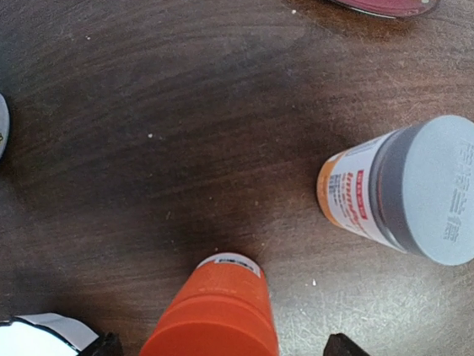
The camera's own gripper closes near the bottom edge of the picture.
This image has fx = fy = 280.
The lateral move that lines the hand up with the grey cap at <429, 179> is 2.5 inches to the right.
The gripper, to aim squarely at the grey cap at <429, 179>, must move in the image up.
